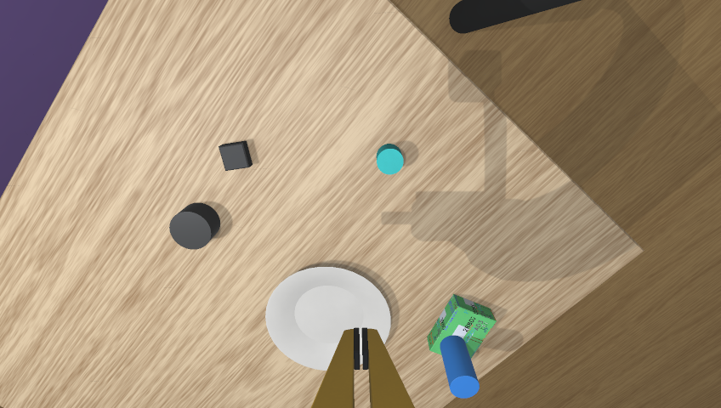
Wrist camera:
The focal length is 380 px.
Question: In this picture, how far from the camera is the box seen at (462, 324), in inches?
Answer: 20.2 inches

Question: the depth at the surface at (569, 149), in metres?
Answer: 1.285 metres

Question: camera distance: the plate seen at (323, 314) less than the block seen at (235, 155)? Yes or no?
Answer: No

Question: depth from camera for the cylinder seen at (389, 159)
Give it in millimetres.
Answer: 439 millimetres

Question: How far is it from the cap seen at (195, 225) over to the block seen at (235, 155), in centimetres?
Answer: 10.2 centimetres

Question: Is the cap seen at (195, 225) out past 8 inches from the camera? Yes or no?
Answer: Yes

